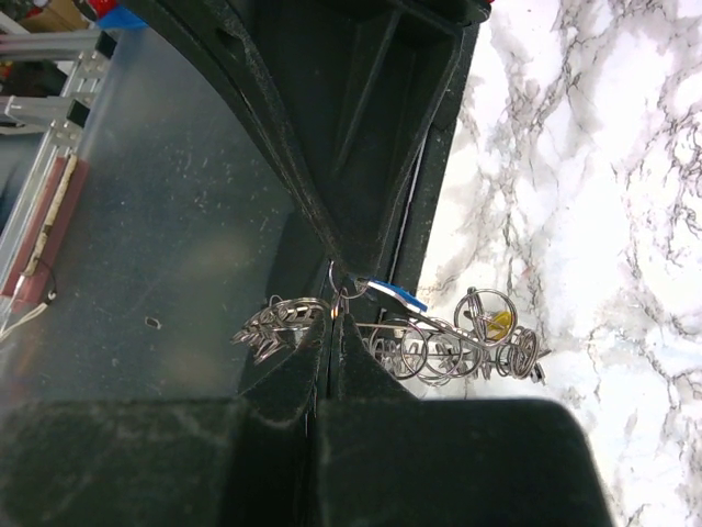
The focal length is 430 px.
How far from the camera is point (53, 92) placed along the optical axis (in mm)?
678

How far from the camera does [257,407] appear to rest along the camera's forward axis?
0.07 metres

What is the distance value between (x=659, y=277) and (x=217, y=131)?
48.6 cm

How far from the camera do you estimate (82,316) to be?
529 millimetres

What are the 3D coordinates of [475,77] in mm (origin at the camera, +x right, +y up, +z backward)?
(123, 191, -433)

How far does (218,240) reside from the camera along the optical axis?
48.7cm

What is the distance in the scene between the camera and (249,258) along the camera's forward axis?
1.529 ft

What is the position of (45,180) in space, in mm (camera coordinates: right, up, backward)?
(-456, 126, -629)

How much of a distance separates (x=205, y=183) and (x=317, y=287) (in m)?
0.20

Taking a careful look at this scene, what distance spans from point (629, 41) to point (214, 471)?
1.622ft

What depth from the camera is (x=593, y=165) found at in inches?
14.63

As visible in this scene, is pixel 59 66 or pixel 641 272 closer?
pixel 641 272

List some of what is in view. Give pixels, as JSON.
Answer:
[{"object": "keyring", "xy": [438, 354]}]

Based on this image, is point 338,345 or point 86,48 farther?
point 86,48

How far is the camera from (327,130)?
12.2 centimetres

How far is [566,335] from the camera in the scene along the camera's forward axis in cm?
34.5

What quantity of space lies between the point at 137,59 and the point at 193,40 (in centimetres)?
63.6

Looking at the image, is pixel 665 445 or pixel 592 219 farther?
pixel 592 219
